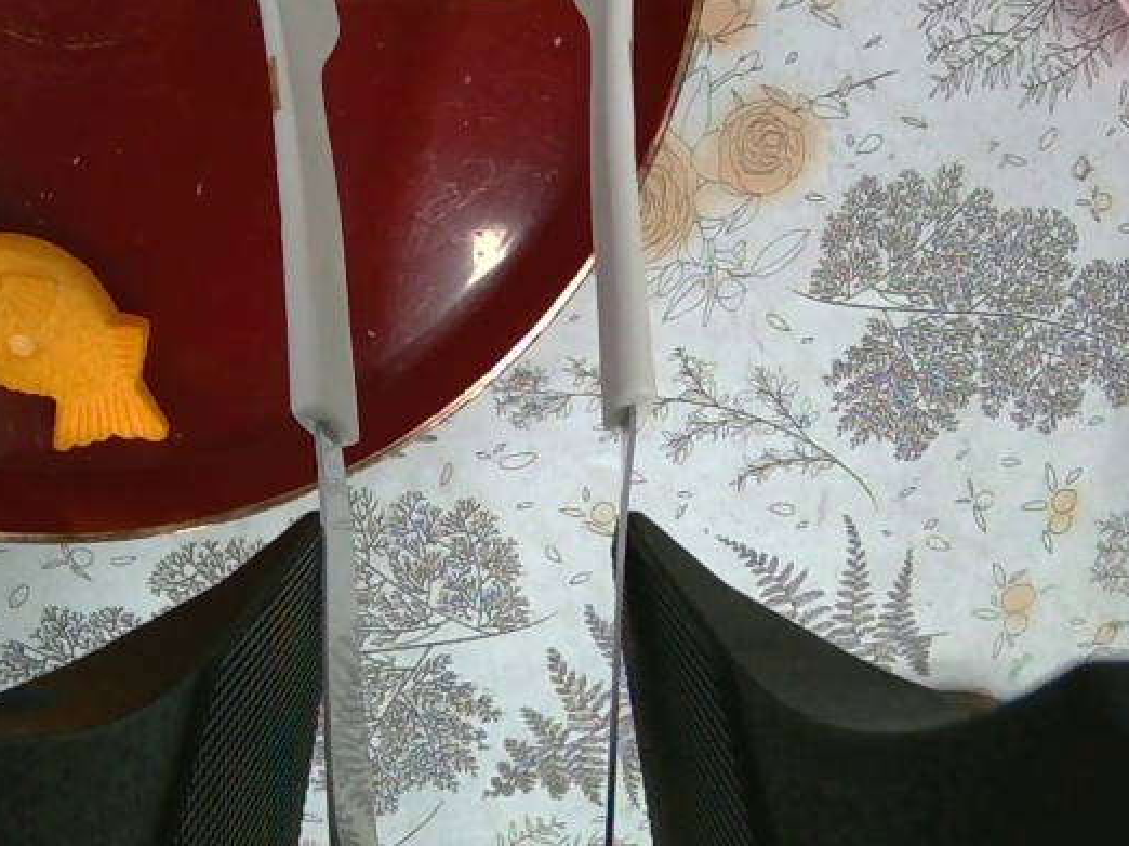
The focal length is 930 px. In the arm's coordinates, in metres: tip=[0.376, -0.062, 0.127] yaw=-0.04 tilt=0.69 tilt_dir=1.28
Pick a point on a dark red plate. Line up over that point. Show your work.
Dark red plate: at (33, 59)
Where the gripper would land: (412, 407)
Error right in the picture ≈ -0.087 m
Error up in the picture ≈ 0.084 m
Picture right, in the arm's axes = (cos(yaw), sin(yaw)) = (cos(-0.04), sin(-0.04)) = (0.999, -0.040)
Picture up, in the arm's axes = (-sin(yaw), cos(yaw)) = (0.040, 0.999)
Move = error right · picture right + error up · picture up = -0.087 · (0.999, -0.040) + 0.084 · (0.040, 0.999) = (-0.084, 0.087) m
Goal = tip + move = (0.376, -0.062) + (-0.084, 0.087) = (0.292, 0.025) m
Length of the move = √((-0.084)² + 0.087²) = 0.121 m
Lined up to begin with (within 0.02 m)? 0.121 ≥ 0.02, so no
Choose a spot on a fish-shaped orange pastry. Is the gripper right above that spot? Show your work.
Fish-shaped orange pastry: at (46, 332)
Where the gripper would land: (412, 407)
Error right in the picture ≈ -0.086 m
Error up in the picture ≈ 0.021 m
Picture right, in the arm's axes = (cos(yaw), sin(yaw)) = (cos(-0.04), sin(-0.04)) = (0.999, -0.040)
Picture up, in the arm's axes = (-sin(yaw), cos(yaw)) = (0.040, 0.999)
Move = error right · picture right + error up · picture up = -0.086 · (0.999, -0.040) + 0.021 · (0.040, 0.999) = (-0.085, 0.024) m
Goal = tip + move = (0.376, -0.062) + (-0.085, 0.024) = (0.291, -0.038) m
Length of the move = √((-0.085)² + 0.024²) = 0.088 m
Lined up (within 0.02 m)? 0.088 ≥ 0.02, so no
